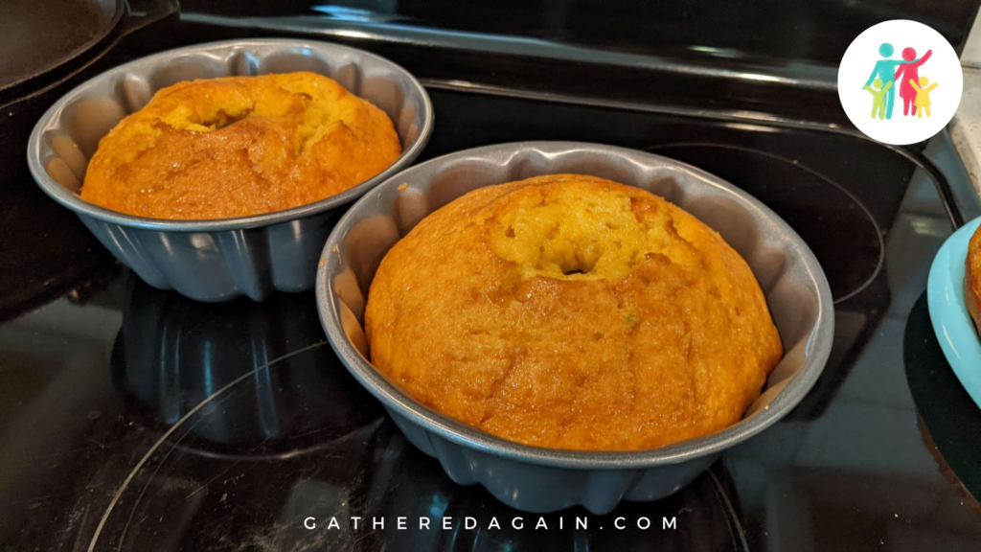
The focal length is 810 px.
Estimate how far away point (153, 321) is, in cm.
47.0
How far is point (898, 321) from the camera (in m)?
0.47
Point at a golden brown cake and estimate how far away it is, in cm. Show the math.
Location: (571, 316)
Opposite edges: (371, 292), (780, 343)
Size in the image = √((780 − 371)² + (343 − 292)²) = 412 px
Physical size ≈ 19.5 cm
Distance = focal length × physical size / size in the image = 810 × 19.5 / 412 = 38.3 cm
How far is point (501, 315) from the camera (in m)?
0.38
